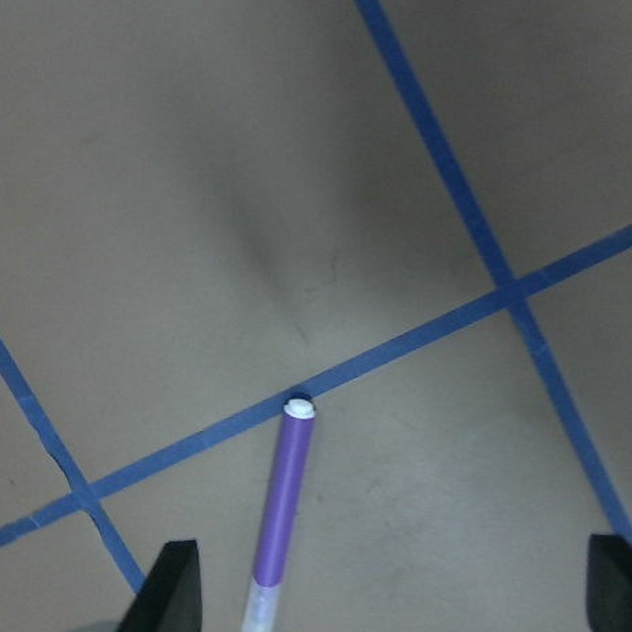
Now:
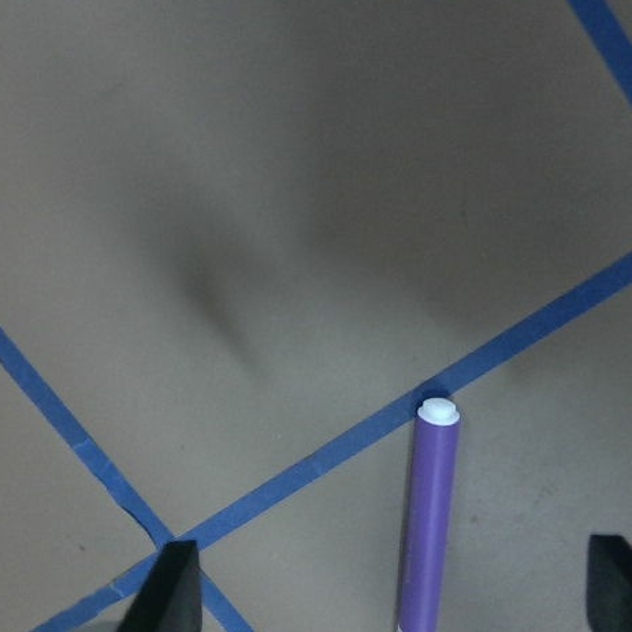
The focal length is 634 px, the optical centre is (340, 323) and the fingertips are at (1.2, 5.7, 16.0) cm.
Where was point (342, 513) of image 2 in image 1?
[220, 480]
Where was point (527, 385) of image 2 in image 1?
[369, 398]
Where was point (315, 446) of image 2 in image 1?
[205, 424]
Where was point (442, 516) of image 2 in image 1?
[293, 489]
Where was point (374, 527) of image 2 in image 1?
[243, 494]
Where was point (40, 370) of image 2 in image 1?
[2, 336]
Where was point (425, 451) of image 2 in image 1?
[286, 437]
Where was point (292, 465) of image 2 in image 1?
[186, 437]
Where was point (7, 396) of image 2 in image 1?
out of view
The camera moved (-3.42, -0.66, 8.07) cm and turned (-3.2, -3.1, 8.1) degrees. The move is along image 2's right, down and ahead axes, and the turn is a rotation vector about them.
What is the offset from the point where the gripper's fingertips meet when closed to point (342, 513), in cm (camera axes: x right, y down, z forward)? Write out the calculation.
In image 1: (220, 480)
Lens distortion: small
Corrected for the turn = (220, 480) rotated by (3.2, 3.1, -8.1) degrees = (277, 454)
Shift in x = 277 - 342 = -65 px
Pixels from centre = 277 - 340 = -63 px
Depth = (focal length * move right - pixels from centre * move ahead) / shift = (634 * (-3.42) - (-63) * 8.07) / (-65) = (-2168.28 - (-508.41)) / (-65) = -1659.87 / (-65) = 25.5 cm
Right of the camera = (x - centre x) * depth / focal length = (342 - 340) * 25.5 / 634 = 0.1 cm
Down from the camera = (y - centre y) * depth / focal length = (513 - 323) * 25.5 / 634 = 7.6 cm
Offset = (right, down, depth) - fingertips = (0.1, 7.6, 25.5) - (1.2, 5.7, 16.0) = (-1.1, 1.9, 9.5) cm
Between the fingers? no
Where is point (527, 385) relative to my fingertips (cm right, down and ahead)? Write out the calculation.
In image 1: (369, 398)
Lens distortion: small
Corrected for the turn = (369, 398) rotated by (3.2, 3.1, -8.1) degrees = (411, 355)
Shift in x = 411 - 527 = -116 px
Pixels from centre = 411 - 340 = 71 px
Depth = (focal length * move right - pixels from centre * move ahead) / shift = (634 * (-3.42) - 71 * 8.07) / (-116) = (-2168.28 - 572.97) / (-116) = -2741.25 / (-116) = 23.6 cm
Right of the camera = (x - centre x) * depth / focal length = (527 - 340) * 23.6 / 634 = 7.0 cm
Down from the camera = (y - centre y) * depth / focal length = (385 - 323) * 23.6 / 634 = 2.3 cm
Offset = (right, down, depth) - fingertips = (7.0, 2.3, 23.6) - (1.2, 5.7, 16.0) = (5.8, -3.4, 7.6) cm
Between the fingers? no
